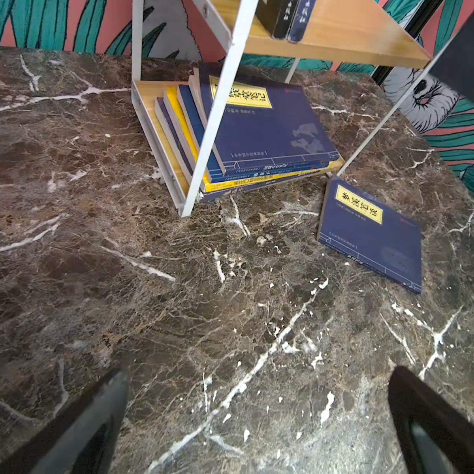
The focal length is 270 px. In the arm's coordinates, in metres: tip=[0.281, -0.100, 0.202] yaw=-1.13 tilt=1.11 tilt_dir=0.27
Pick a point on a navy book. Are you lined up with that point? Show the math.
Navy book: at (373, 234)
Going straight down, the gripper lands at: (184, 412)
Gap right in the picture: about 0.268 m
Gap up in the picture: about 0.230 m
Picture right, in the arm's axes = (cos(yaw), sin(yaw)) = (cos(-1.13), sin(-1.13)) = (0.427, -0.904)
Picture up, in the arm's axes = (-sin(yaw), cos(yaw)) = (0.904, 0.427)
Move = gap right * picture right + gap up * picture up = 0.268 * (0.427, -0.904) + 0.230 * (0.904, 0.427) = (0.322, -0.144) m
New position = tip + move = (0.281, -0.100) + (0.322, -0.144) = (0.603, -0.244) m
Length of the move = sqrt(0.322^2 + (-0.144)^2) = 0.353 m
Lined up (within 0.02 m)? 0.353 >= 0.02, so no
